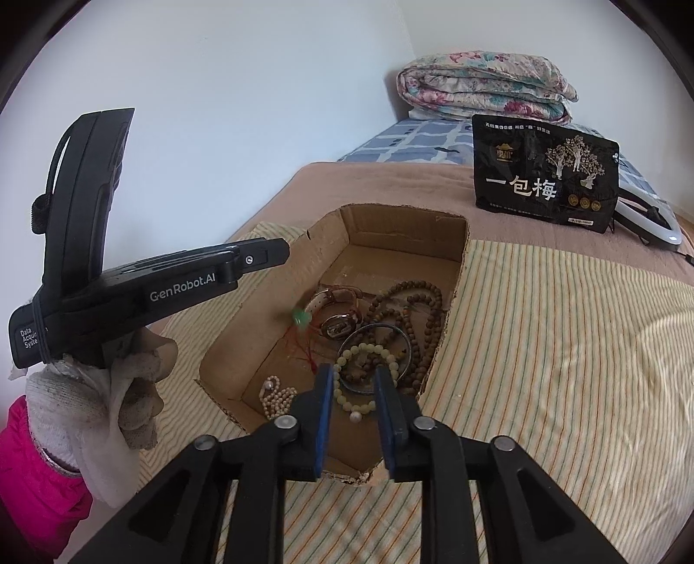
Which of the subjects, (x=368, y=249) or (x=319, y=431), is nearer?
(x=319, y=431)

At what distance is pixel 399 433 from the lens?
2.86 inches

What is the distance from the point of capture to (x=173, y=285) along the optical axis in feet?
0.28

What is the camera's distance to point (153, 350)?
0.374 ft

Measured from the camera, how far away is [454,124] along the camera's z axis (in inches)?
30.78

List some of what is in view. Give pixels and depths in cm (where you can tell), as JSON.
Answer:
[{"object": "pearl string", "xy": [276, 397]}, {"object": "watch", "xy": [341, 326], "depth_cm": 25.0}, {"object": "open cardboard box", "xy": [453, 277]}, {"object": "dark bangle", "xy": [408, 347]}, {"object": "cream bead bracelet", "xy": [367, 346]}, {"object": "brown wooden bead necklace", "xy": [419, 287]}]

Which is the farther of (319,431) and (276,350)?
(276,350)

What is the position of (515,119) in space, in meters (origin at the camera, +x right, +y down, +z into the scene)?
(0.224, -0.247, 0.245)

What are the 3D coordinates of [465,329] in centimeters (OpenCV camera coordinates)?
(10.9, 2.5, 23.3)

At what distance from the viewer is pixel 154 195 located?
339 mm

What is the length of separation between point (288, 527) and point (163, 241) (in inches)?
18.09

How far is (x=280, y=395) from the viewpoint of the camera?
225 millimetres

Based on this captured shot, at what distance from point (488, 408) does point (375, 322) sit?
130 millimetres

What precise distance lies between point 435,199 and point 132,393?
0.46m

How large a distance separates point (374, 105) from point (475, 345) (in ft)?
3.18

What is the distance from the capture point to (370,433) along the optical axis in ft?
0.62

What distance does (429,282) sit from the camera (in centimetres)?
26.7

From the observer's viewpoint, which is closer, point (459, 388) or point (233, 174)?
point (459, 388)
